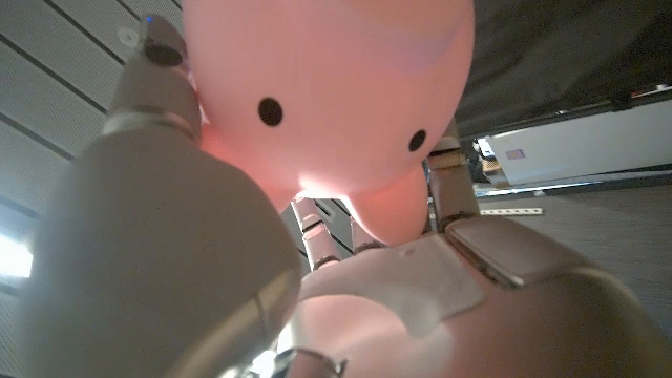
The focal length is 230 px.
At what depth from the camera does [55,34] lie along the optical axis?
1.700 feet

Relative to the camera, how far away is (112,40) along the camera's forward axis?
0.571 metres
